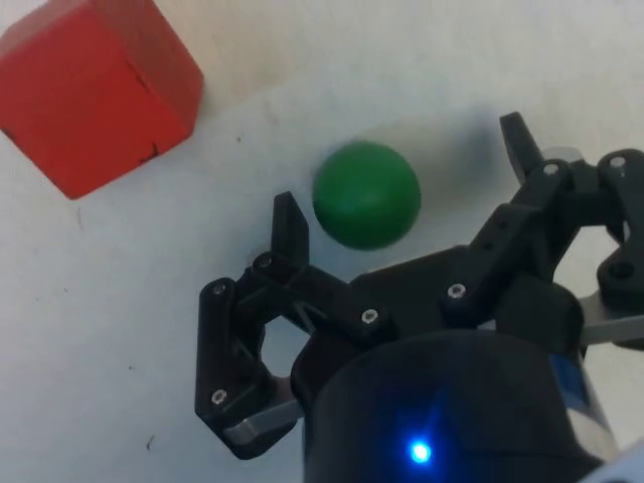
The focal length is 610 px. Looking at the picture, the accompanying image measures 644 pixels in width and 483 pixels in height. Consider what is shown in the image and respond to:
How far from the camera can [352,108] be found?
0.25 meters

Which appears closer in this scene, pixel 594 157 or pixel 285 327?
pixel 594 157

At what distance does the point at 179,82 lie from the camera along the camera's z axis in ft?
0.68

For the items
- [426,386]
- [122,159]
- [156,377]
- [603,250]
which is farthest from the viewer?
[156,377]

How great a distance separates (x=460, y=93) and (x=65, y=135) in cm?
14.8

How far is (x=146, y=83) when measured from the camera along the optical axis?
182 millimetres

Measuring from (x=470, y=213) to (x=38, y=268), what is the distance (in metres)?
0.20

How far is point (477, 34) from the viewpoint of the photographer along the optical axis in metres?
0.23

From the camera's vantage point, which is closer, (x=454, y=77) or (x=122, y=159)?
(x=122, y=159)

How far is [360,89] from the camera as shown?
0.791ft

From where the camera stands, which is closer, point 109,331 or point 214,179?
point 214,179

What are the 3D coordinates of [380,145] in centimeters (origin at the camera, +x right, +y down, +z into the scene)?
(2.2, -4.2, 24.2)

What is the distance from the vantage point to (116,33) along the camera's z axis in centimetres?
17.4

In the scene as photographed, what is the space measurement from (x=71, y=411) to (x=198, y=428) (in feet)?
0.24

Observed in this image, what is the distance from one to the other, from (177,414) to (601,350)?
0.25 m

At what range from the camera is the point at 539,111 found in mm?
253

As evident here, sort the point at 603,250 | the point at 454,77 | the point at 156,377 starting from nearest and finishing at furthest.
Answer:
the point at 454,77, the point at 603,250, the point at 156,377

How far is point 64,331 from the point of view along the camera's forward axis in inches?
12.39

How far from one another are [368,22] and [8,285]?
0.672ft

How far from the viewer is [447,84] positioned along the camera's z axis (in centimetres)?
24.3

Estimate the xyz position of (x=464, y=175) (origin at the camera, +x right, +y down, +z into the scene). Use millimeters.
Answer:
(62, -34, 271)

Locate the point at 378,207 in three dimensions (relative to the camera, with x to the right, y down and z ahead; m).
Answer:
(0.021, -0.017, 0.231)

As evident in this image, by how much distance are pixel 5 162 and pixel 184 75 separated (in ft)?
0.30
